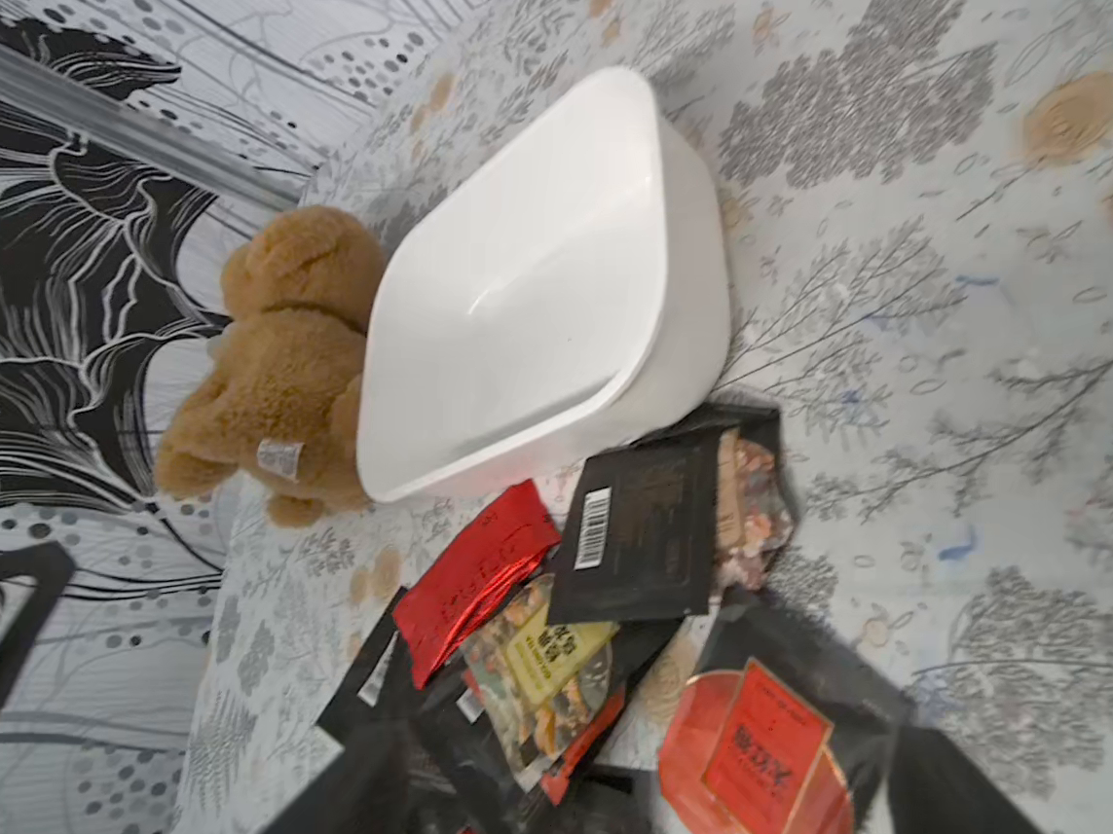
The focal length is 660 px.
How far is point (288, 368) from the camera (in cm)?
43.1
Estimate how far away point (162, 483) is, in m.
0.453
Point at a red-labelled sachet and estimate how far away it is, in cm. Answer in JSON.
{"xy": [504, 543], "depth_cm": 34.9}
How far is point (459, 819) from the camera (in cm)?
30.7
